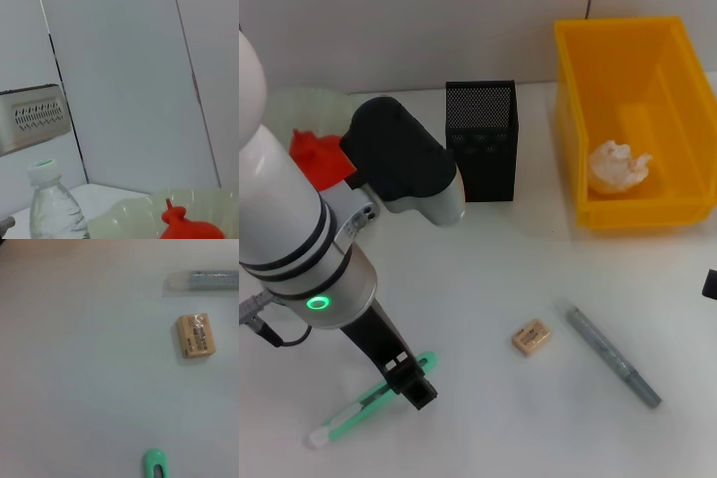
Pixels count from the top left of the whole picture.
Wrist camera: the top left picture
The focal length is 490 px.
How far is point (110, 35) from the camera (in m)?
0.88
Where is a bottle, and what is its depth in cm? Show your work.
Position in the image: (62, 230)
Edges: (30, 231), (84, 219)
Size in the image = √((84 − 30)² + (231 − 219)²) = 55 px
Real size ≈ 5.8 cm
Distance from the camera = focal length × real size / size in the image = 490 × 5.8 / 55 = 51.7 cm
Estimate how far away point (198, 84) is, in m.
0.71
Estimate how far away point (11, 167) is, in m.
1.00
